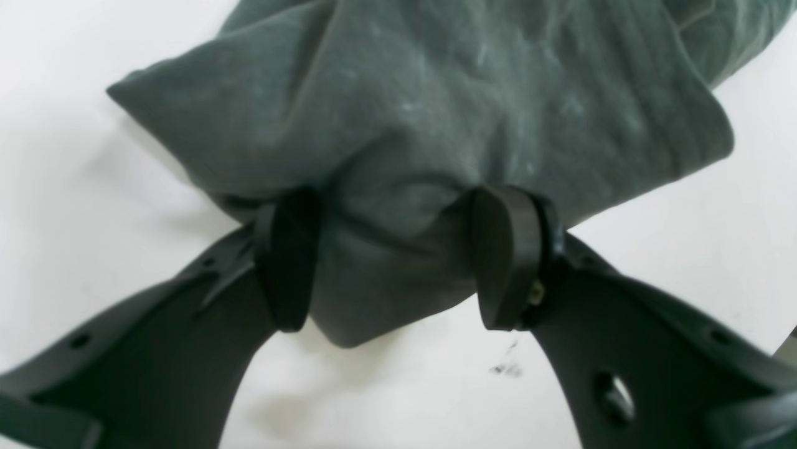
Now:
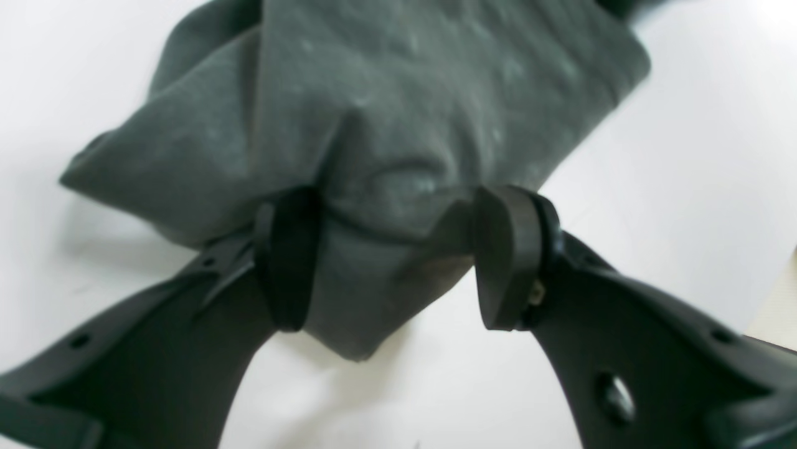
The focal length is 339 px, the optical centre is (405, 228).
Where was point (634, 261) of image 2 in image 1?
[740, 202]
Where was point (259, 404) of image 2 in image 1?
hidden
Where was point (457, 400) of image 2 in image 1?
hidden
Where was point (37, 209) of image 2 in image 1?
[171, 45]
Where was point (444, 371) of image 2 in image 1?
hidden
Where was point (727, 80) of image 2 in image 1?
out of view
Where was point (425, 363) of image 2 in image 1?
hidden
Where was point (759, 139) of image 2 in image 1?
out of view
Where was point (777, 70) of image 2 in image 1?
out of view
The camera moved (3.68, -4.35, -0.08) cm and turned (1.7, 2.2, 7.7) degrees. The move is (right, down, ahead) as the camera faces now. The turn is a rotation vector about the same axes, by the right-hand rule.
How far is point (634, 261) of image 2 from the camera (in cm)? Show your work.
Same point in image 1: (740, 202)
Lens distortion: small
Corrected for the turn = (740, 202) rotated by (-1.7, -2.2, -7.7) degrees = (709, 171)
Disparity in y = 171 - 261 = -90 px
Pixels from centre = 171 - 228 = -57 px
Depth = (focal length · move down - pixels from centre · move ahead) / disparity = (339 · (-4.35) - (-57) · (-0.08)) / (-90) = (-1474.65 - 4.56) / (-90) = -1479.21 / (-90) = 16.4 cm
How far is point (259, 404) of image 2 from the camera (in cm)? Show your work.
Same point in image 1: hidden, so can't triangulate
Depth ≈ 14.1 cm
